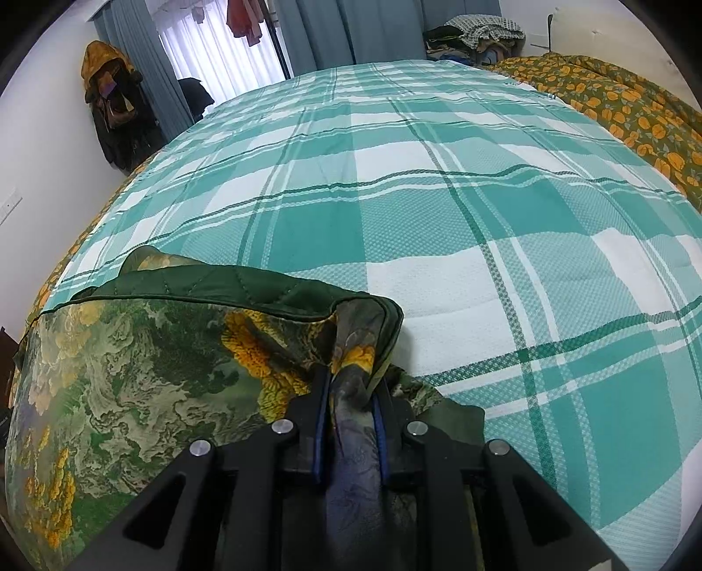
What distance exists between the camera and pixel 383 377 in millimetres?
103

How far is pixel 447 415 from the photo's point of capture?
96 mm

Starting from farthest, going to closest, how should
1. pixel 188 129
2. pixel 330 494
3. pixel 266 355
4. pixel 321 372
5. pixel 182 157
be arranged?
pixel 188 129 → pixel 182 157 → pixel 266 355 → pixel 321 372 → pixel 330 494

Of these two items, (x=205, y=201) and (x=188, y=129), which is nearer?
(x=205, y=201)

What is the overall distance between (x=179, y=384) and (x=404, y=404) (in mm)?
116

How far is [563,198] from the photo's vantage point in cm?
16.2

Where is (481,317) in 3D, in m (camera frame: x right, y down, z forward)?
(0.066, 0.007, 0.121)

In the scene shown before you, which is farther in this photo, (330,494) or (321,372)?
(321,372)

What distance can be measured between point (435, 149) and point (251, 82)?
3636 mm

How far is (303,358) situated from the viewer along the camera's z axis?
0.400ft

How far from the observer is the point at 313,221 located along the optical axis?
0.197 meters

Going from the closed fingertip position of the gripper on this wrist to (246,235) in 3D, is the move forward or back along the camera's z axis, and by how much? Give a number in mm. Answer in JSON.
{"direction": "forward", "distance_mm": 77}

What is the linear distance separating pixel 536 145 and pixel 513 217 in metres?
0.192

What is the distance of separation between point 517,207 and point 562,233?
0.133 feet

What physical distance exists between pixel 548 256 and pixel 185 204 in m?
0.385

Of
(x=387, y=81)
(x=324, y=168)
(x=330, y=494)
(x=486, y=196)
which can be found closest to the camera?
(x=330, y=494)

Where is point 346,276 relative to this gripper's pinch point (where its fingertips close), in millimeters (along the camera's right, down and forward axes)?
(-1, -52, 27)

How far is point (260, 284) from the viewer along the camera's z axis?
13.2 centimetres

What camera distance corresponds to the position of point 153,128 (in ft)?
4.794

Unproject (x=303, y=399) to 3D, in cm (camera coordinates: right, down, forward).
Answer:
(-1.5, 3.4, 9.0)

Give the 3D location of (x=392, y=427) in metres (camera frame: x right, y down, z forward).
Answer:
(0.014, 0.038, 0.077)

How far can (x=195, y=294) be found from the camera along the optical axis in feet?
0.426

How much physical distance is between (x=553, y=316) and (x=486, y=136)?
0.868 feet

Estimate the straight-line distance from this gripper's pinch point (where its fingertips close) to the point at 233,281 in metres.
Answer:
0.077

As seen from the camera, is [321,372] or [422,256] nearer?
[321,372]

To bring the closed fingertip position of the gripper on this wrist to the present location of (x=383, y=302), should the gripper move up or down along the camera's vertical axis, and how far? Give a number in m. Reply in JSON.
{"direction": "up", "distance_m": 0.037}

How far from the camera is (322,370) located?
0.107 metres
